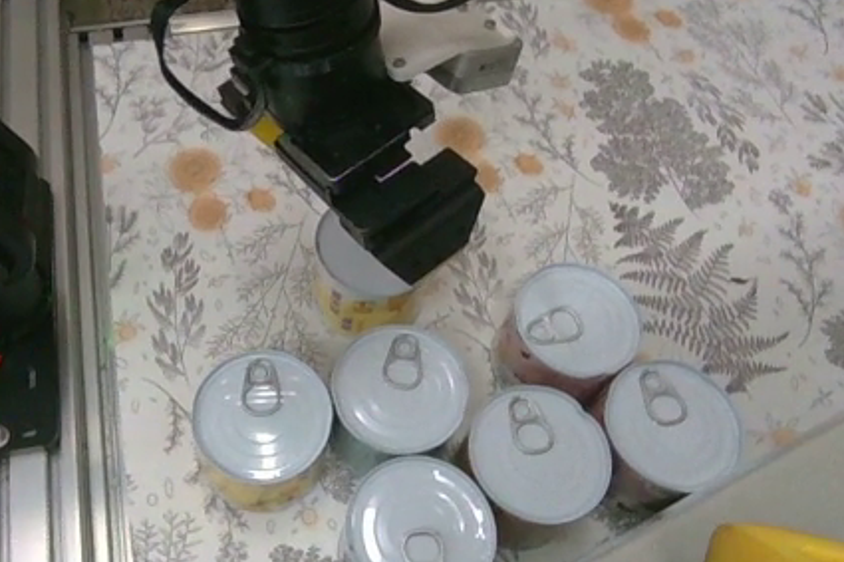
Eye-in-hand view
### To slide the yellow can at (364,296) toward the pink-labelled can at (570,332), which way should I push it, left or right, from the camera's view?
right

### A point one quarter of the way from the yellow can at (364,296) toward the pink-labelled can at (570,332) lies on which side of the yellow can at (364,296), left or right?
right

